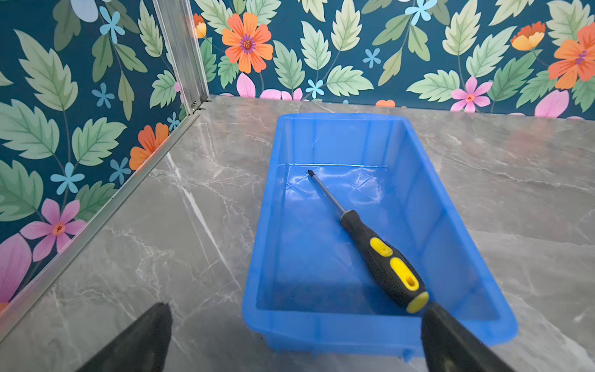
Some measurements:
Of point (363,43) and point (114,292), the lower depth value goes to point (114,292).
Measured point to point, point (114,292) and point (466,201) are 32.8 centimeters apart.
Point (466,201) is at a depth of 26.1 centimeters.
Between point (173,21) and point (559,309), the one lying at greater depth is point (173,21).
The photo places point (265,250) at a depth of 16.6 centimeters.
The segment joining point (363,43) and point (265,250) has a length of 36.0 centimeters.
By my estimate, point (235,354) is 17.2 centimeters from the camera.
